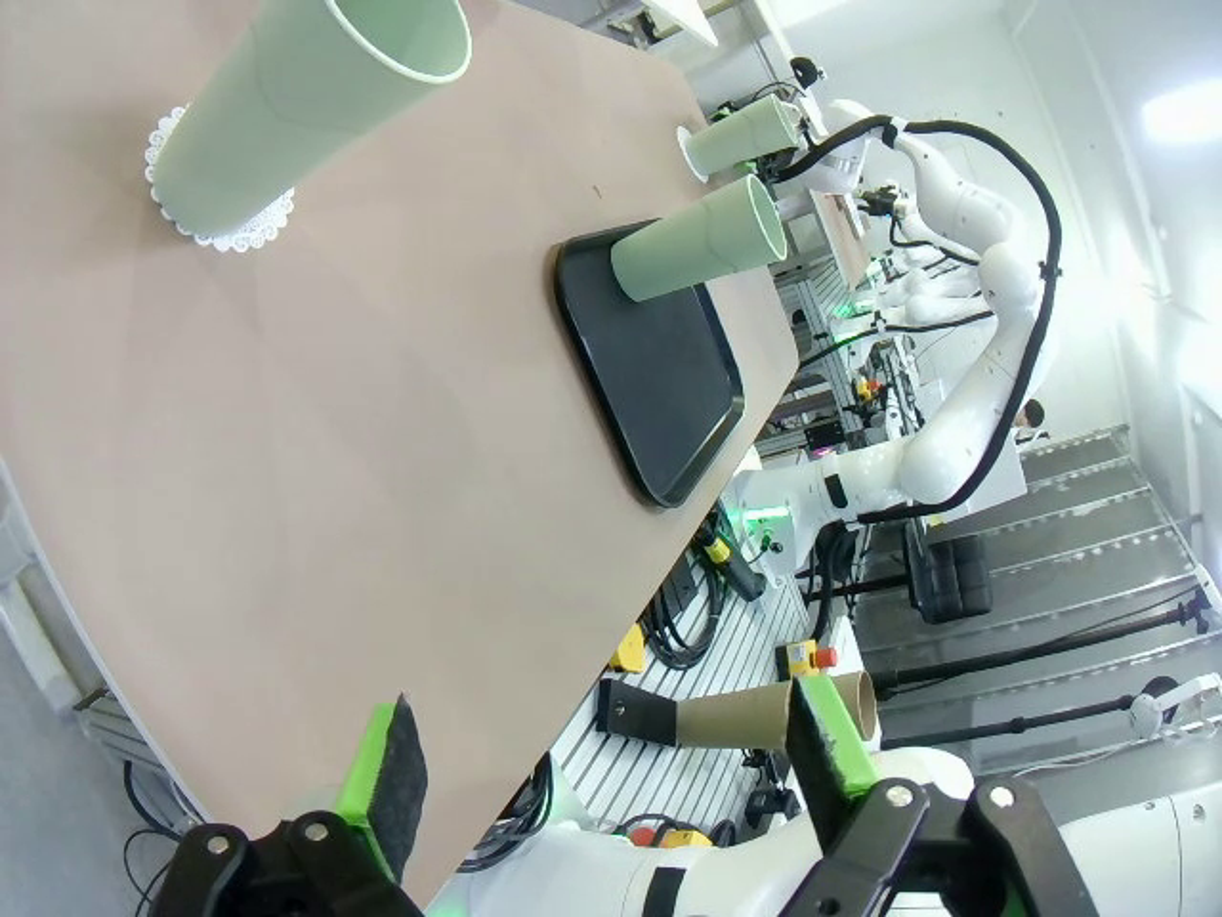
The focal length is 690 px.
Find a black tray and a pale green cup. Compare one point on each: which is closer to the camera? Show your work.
Black tray: at (659, 363), depth ≈ 70.6 cm
Pale green cup: at (728, 234), depth ≈ 58.2 cm
Comparison: 58.2 < 70.6
Closer to the camera: pale green cup
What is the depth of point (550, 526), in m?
0.495
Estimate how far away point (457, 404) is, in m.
0.442
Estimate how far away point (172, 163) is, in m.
0.259
